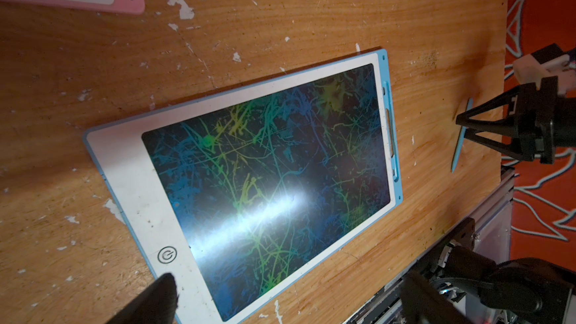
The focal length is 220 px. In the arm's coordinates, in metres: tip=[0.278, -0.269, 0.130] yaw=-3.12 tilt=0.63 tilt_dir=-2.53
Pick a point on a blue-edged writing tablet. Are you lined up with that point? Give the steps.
Blue-edged writing tablet: at (260, 178)
Spot straight below the gripper: (221, 208)
Gap right in the picture ≈ 0.034 m
Gap up in the picture ≈ 0.020 m
Picture right, in the arm's axes = (cos(yaw), sin(yaw)) = (cos(-3.12), sin(-3.12)) = (-1.000, -0.022)
Picture up, in the arm's axes = (-sin(yaw), cos(yaw)) = (0.022, -1.000)
Move = gap right · picture right + gap up · picture up = 0.034 · (-1.000, -0.022) + 0.020 · (0.022, -1.000) = (-0.034, -0.021) m
New position = tip + move = (0.278, -0.269) + (-0.034, -0.021) = (0.244, -0.290) m
Length of the move = √((-0.034)² + (-0.021)²) = 0.040 m
Lined up (within 0.02 m)? 0.040 ≥ 0.02, so no
